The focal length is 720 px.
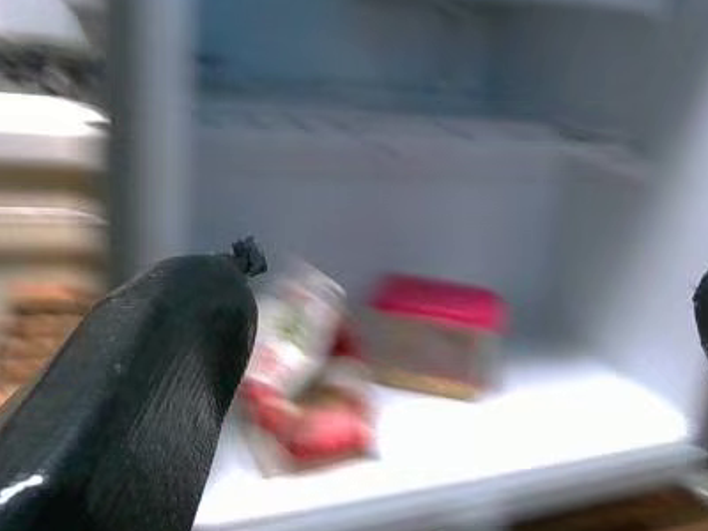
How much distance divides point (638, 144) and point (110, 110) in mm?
383

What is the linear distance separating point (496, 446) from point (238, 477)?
16.9 centimetres

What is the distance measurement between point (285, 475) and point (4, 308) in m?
0.437

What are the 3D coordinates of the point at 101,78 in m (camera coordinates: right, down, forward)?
(-0.108, -0.081, 0.314)

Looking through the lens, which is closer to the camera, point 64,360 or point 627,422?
point 64,360

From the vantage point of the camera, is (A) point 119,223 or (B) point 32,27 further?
(B) point 32,27

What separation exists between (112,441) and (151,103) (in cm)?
25.9

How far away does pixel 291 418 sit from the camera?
0.424 meters

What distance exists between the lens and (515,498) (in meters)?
0.460

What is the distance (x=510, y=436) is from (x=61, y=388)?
0.457m

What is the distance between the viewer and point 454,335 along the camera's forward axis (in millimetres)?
516

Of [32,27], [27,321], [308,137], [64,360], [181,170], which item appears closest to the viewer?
[64,360]

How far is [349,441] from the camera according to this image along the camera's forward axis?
0.440m

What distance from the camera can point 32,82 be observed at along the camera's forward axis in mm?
854

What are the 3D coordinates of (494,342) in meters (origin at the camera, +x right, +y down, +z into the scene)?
(0.102, 0.055, 0.515)

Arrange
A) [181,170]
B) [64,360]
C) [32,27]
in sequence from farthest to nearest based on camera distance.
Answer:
1. [32,27]
2. [181,170]
3. [64,360]

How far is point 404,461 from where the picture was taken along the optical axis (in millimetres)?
458

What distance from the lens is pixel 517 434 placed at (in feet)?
1.623

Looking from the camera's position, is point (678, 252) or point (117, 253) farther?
point (678, 252)

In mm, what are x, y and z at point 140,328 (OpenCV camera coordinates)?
(-21, 6, 75)

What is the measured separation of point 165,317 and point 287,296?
0.374 meters

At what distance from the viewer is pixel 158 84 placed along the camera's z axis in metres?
0.299

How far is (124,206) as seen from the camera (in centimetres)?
31.9
